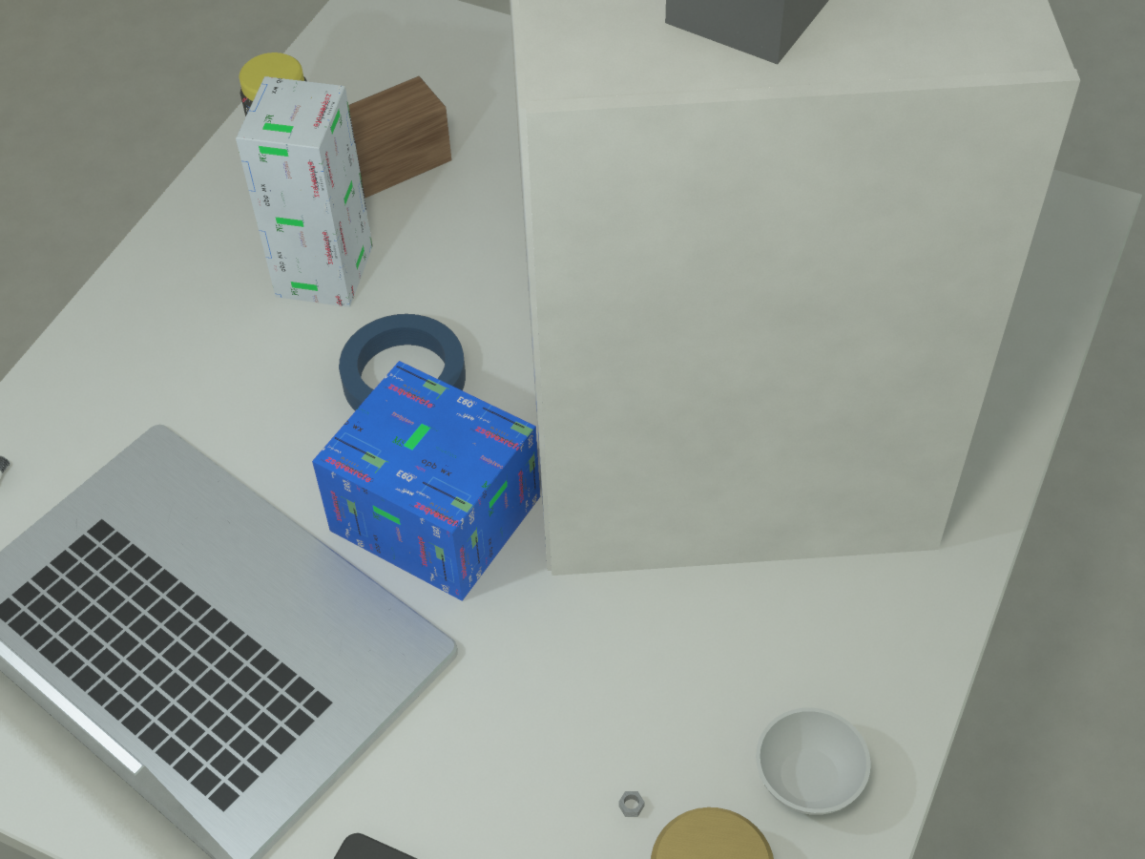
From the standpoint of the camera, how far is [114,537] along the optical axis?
4.188 feet

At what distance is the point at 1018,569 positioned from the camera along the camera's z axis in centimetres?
222.6

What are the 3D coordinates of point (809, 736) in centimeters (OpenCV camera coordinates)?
(17.4, 22.5, 116.3)

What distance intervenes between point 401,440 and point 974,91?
20.80 inches

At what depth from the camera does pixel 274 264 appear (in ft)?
4.628

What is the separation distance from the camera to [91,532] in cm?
128.0

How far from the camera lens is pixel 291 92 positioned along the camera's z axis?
52.15 inches

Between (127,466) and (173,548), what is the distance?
96 millimetres

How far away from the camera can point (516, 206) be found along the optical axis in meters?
1.511

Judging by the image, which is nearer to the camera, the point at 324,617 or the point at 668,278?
the point at 668,278

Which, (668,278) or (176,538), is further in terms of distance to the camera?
(176,538)

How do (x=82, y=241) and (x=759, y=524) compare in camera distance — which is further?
(x=82, y=241)

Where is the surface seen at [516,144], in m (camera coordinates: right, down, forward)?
(-0.055, -0.280, 1.563)

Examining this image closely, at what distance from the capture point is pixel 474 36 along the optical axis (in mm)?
1663

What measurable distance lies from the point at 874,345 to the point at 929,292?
0.058 m

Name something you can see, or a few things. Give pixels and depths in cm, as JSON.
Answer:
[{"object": "block", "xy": [399, 135], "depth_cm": 148.7}, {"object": "laptop", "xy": [206, 643], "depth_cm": 121.6}]

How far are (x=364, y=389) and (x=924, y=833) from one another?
3.427 feet

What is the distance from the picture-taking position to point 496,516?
48.72 inches
